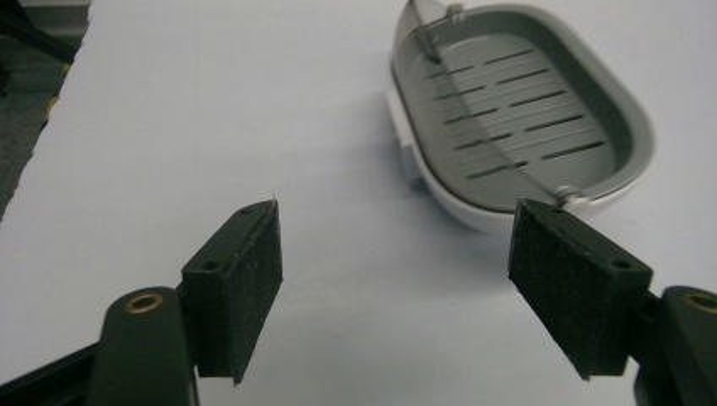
The depth of the spot at (653,340) is 6.4 cm.
Of the spot at (213,142) and the spot at (675,132), the one sitting further away is the spot at (675,132).
Of the spot at (465,183) and the spot at (596,323), the one with the larger depth is the spot at (465,183).
Checking the spot at (416,27) against the spot at (405,364), the farther from the camera turns out to be the spot at (416,27).
distance from the spot at (416,27) to the spot at (653,340) is roughly 15.5 cm
